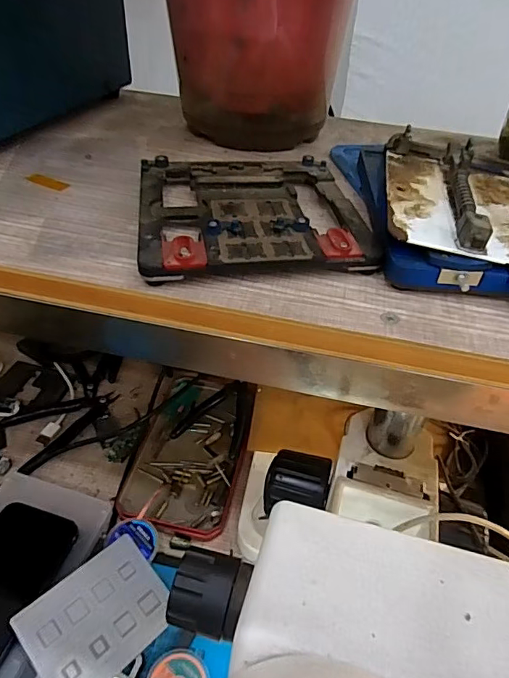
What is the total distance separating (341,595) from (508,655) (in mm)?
51

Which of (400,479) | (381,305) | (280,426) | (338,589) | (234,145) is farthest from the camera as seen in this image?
(280,426)

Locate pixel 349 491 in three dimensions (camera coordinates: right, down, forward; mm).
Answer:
(57, 92, 283)

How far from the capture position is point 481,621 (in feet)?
0.493

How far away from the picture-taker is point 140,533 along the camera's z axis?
418mm

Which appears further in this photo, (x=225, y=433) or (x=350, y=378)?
(x=225, y=433)

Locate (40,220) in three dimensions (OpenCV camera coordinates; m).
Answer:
(-0.117, -0.065, 0.256)

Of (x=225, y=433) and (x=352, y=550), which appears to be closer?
(x=352, y=550)

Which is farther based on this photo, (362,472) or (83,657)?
(83,657)

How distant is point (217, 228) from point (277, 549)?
0.486 ft

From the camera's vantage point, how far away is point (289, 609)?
0.471 feet

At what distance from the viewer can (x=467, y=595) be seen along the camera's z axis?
6.29 inches

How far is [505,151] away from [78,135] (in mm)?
328

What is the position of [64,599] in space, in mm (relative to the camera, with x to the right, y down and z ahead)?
(-148, 202, 374)

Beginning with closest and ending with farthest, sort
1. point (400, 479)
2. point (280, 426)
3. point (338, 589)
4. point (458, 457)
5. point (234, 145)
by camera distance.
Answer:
point (338, 589) → point (400, 479) → point (234, 145) → point (458, 457) → point (280, 426)

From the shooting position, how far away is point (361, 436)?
0.314 m

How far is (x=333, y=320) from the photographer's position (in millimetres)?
207

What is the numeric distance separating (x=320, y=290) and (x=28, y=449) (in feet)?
1.316

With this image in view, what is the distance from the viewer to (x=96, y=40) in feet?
1.209

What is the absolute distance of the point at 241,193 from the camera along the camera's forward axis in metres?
0.274

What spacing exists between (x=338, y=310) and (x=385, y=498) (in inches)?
5.23

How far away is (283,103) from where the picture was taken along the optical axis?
0.332 m

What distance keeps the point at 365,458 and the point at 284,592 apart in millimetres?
163
